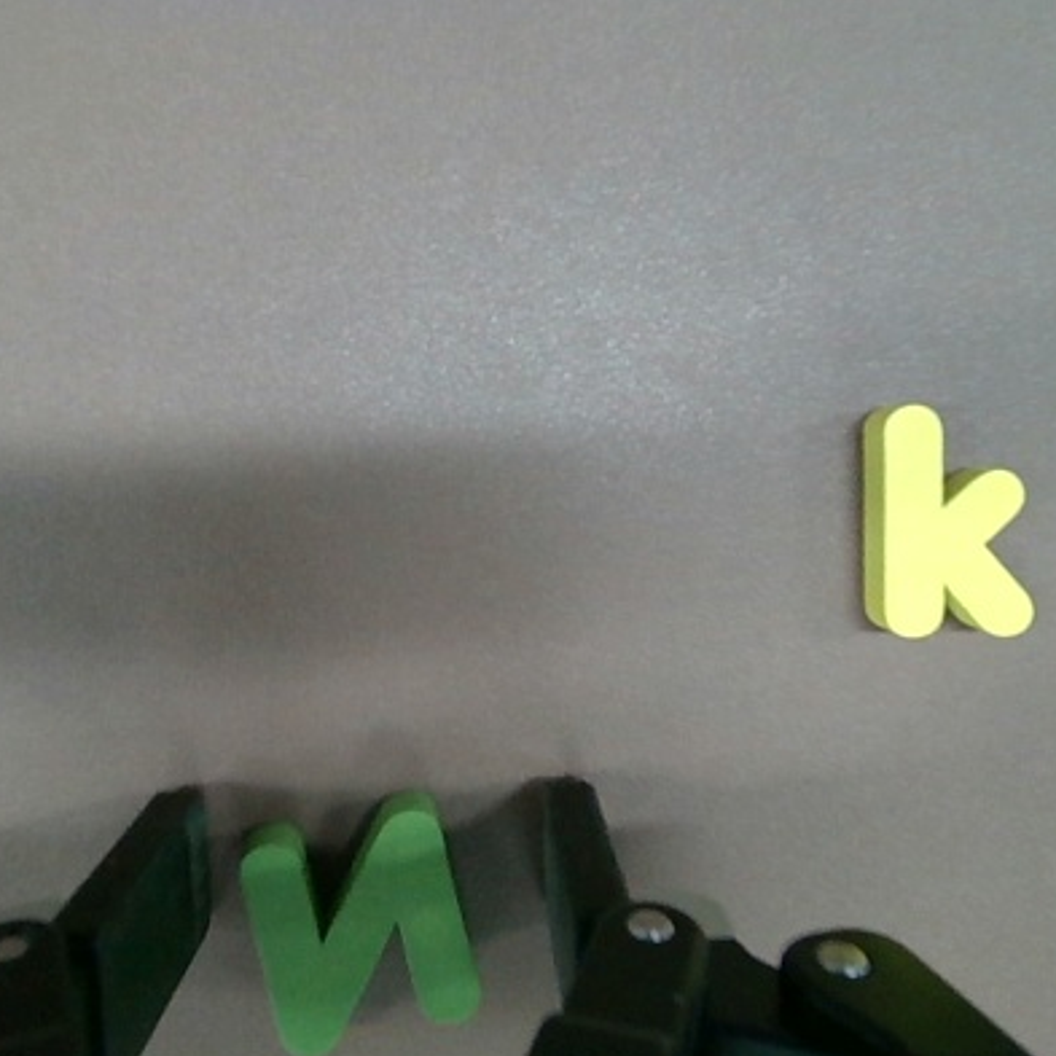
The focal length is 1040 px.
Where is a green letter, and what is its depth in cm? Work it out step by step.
Location: (401, 877)
Edge pixels: (260, 950), (458, 900)
Size in the image = √((458 − 260)² + (950 − 900)²) = 204 px
Physical size ≈ 2.9 cm
Distance from the camera = focal length × physical size ÷ size in the image = 1040 × 2.9 ÷ 204 = 14.8 cm
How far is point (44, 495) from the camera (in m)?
0.150
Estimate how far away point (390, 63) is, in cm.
15.0
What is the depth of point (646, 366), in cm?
15.2
